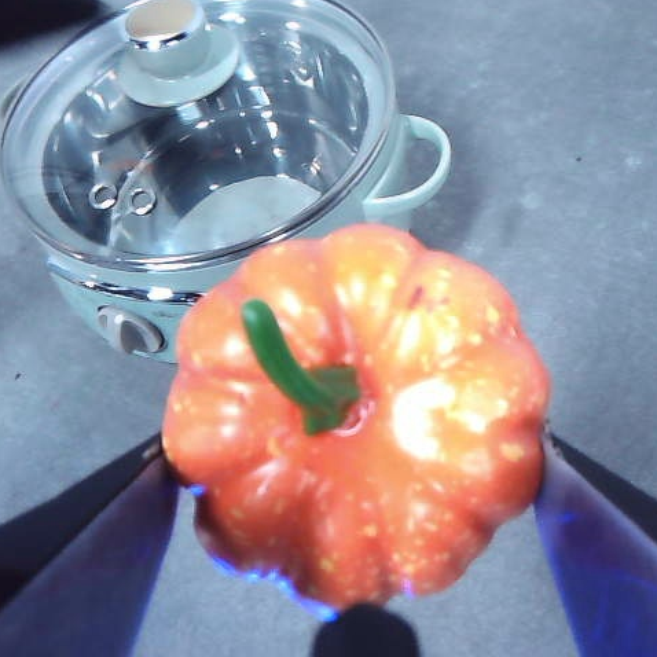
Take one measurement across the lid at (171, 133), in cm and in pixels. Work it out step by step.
True span ≈ 23.9 cm
Edge pixels: (4, 133), (385, 133)
Span in pixels = 385 - 4 = 381 px
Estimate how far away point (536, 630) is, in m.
0.335
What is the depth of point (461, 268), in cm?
13.1
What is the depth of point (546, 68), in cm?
55.8
